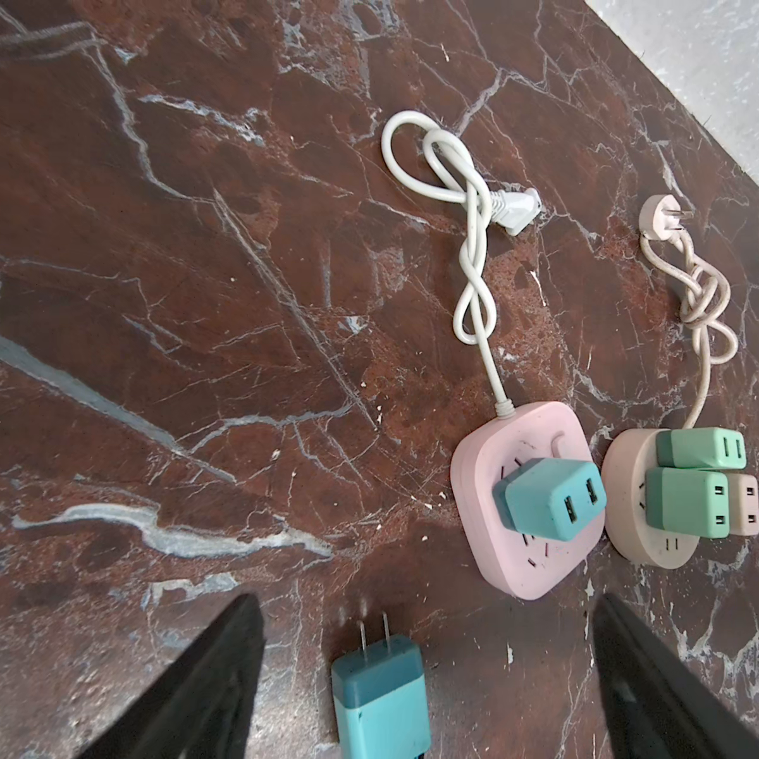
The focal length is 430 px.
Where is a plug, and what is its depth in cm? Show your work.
Position in the image: (381, 704)
Edge pixels: (333, 694), (424, 683)
Apparent size = √((424 - 333)² + (694 - 683)²) = 92 px
Real size ≈ 4.4 cm
Distance = focal length × real size / apparent size = 430 × 4.4 / 92 = 20.6 cm
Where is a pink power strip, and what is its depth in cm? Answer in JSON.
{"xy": [524, 565], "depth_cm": 24.9}
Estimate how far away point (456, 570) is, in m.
0.260
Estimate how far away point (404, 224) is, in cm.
26.9
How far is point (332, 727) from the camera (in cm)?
21.3
